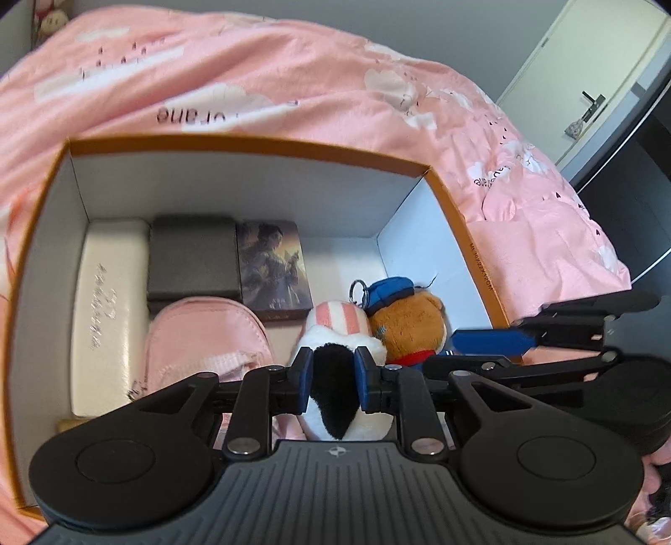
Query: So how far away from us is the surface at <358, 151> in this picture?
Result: 0.223 metres
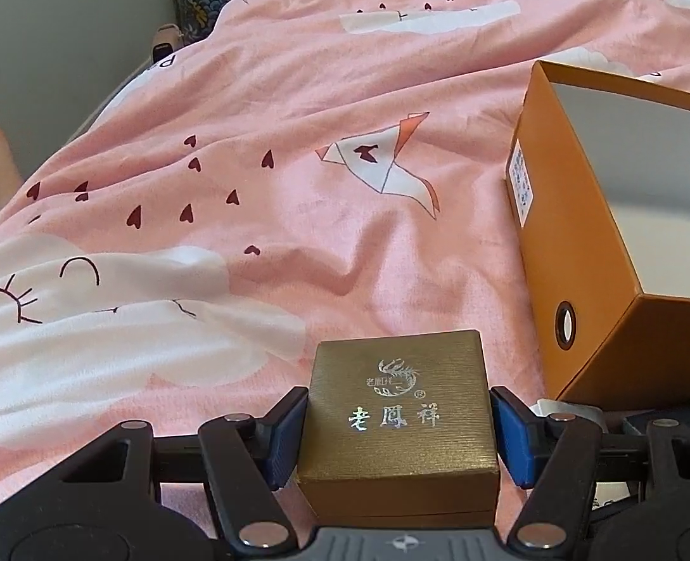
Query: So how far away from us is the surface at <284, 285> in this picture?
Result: 0.279 metres
